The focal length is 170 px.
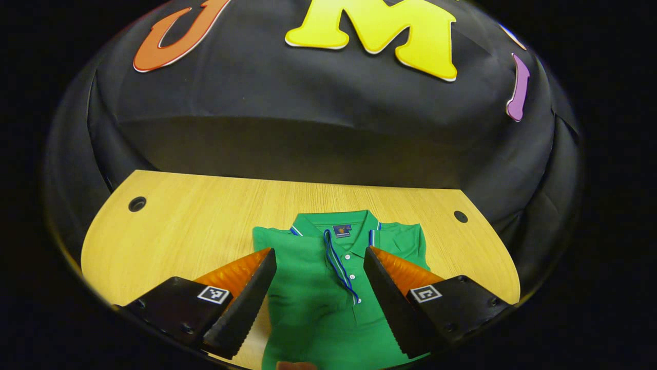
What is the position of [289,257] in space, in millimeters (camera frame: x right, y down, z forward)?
(-52, 117, 214)

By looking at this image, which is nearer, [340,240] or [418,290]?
[418,290]

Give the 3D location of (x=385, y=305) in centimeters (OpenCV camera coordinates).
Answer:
(3.9, 8.8, 7.4)

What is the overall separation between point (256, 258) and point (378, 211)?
26.8cm

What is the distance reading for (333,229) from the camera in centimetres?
26.9

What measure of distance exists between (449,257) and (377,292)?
10.84 inches

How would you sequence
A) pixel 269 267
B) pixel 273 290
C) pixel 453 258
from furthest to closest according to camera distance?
pixel 453 258 > pixel 273 290 > pixel 269 267

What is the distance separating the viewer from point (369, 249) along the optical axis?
0.425ft

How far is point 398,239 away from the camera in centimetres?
26.3

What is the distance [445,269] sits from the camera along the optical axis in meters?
0.21

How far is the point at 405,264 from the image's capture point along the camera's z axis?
0.311ft

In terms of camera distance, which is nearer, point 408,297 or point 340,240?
point 408,297

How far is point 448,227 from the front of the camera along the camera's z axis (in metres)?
0.32

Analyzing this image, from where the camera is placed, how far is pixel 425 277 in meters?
0.07

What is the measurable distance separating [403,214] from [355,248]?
160 millimetres

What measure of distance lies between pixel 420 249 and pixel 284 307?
25.2cm

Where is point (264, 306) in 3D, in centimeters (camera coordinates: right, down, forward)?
(-7.8, 17.5, 14.7)

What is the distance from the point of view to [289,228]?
268 millimetres

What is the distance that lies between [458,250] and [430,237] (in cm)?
9.4

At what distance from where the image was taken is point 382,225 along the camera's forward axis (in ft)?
0.94

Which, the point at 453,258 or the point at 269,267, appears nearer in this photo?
the point at 269,267

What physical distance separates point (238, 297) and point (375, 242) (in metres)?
0.23

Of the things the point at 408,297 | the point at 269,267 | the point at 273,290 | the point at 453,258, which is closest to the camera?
the point at 408,297
